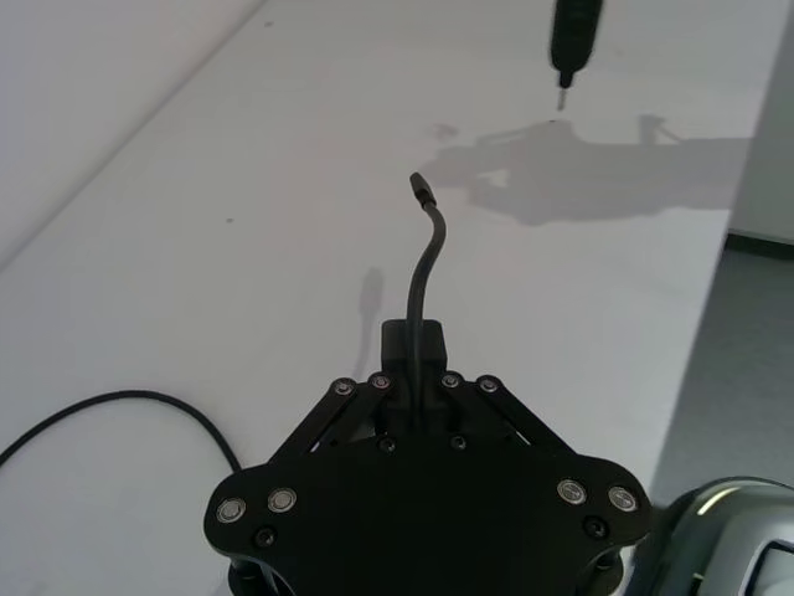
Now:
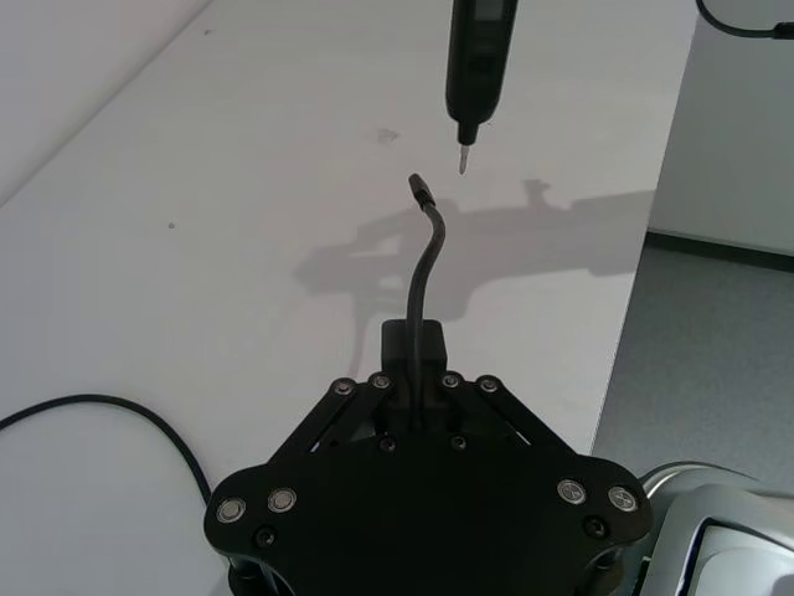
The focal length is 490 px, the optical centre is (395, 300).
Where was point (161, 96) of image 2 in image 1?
[220, 89]
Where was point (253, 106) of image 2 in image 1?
[309, 99]
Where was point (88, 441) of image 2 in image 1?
[130, 436]
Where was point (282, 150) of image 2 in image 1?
[335, 145]
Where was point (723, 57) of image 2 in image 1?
out of view
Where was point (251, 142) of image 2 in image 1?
[304, 136]
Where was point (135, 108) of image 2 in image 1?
[195, 102]
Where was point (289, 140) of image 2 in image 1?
[343, 135]
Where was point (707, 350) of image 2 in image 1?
[791, 365]
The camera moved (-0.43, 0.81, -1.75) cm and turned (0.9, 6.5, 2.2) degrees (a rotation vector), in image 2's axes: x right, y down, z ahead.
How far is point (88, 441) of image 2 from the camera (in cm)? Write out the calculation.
Same point in image 1: (130, 436)
Lens distortion: small
With the camera's turn undone = (130, 436) rotated by (-0.9, -6.5, -2.2) degrees = (58, 466)
Parallax in x = 58 - 88 = -30 px
Pixels from centre = 58 - 395 = -337 px
Depth = (focal length * move right - pixels from centre * move ahead) / parallax = (490 * (-0.43) - (-337) * (-1.75)) / (-30) = (-210.7 - 589.75) / (-30) = -800.45 / (-30) = 26.7 cm
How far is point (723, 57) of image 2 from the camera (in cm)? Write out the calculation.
Same point in image 1: out of view, so can't triangulate
Estimated depth ~ 92.6 cm
